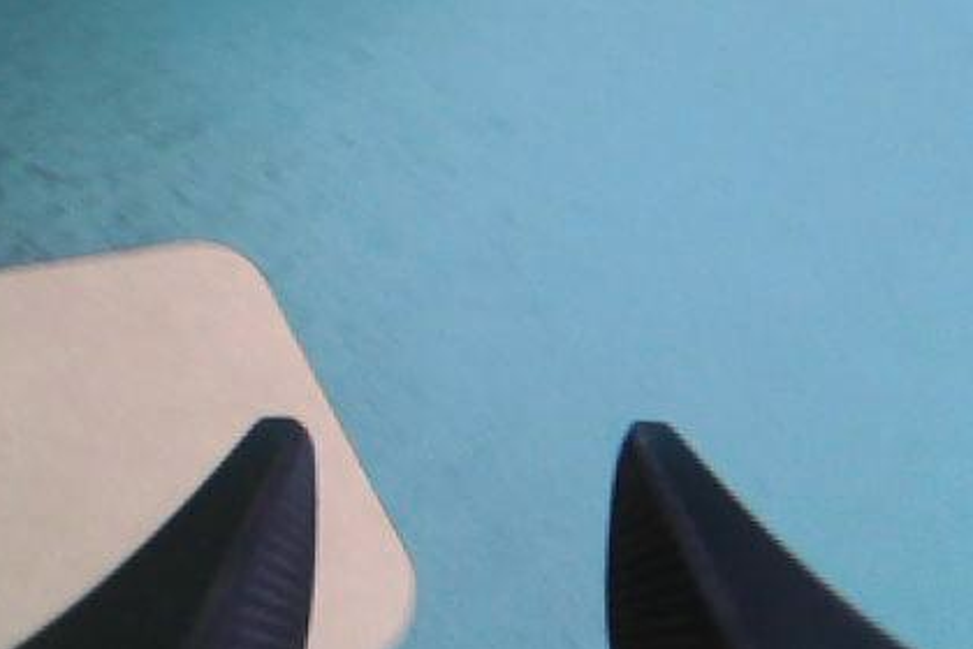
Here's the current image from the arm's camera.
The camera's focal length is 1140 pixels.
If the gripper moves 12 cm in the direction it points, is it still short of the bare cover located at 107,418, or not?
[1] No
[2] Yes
2

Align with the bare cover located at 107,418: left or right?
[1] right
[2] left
2

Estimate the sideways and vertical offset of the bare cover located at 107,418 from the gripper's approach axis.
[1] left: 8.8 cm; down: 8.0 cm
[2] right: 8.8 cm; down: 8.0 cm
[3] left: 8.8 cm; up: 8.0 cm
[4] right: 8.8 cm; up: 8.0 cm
1

